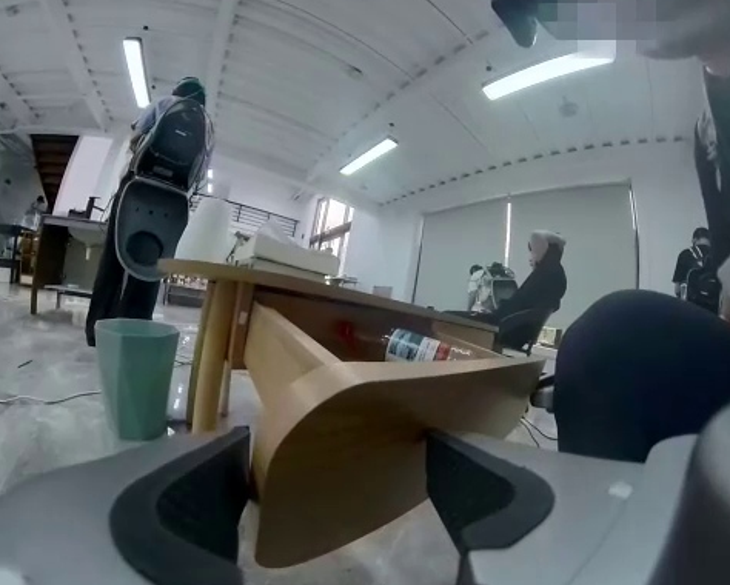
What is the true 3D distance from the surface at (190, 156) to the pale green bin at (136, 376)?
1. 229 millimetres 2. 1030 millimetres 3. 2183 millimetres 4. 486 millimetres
2.
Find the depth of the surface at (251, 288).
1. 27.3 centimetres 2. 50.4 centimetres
1.
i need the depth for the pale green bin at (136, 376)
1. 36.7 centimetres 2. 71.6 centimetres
1.
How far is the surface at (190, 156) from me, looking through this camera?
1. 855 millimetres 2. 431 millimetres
1.
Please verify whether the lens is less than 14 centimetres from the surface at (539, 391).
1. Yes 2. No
2.
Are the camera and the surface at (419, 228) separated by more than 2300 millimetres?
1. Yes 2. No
1.
